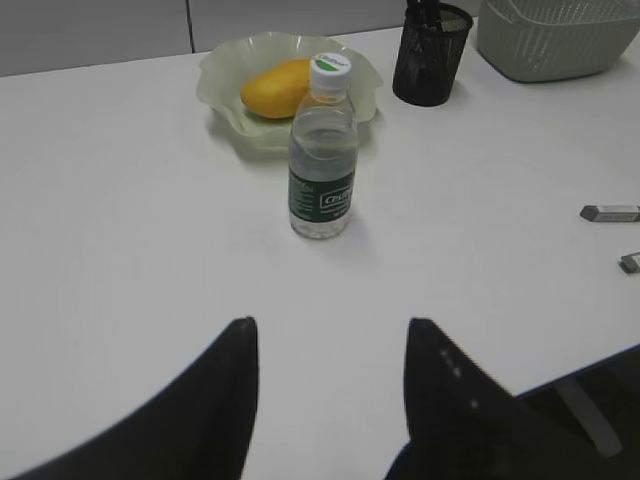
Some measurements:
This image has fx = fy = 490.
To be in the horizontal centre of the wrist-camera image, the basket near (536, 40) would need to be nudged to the left.
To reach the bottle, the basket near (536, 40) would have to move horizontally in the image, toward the left.
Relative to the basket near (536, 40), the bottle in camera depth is closer.
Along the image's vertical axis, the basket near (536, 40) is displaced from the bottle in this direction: up.
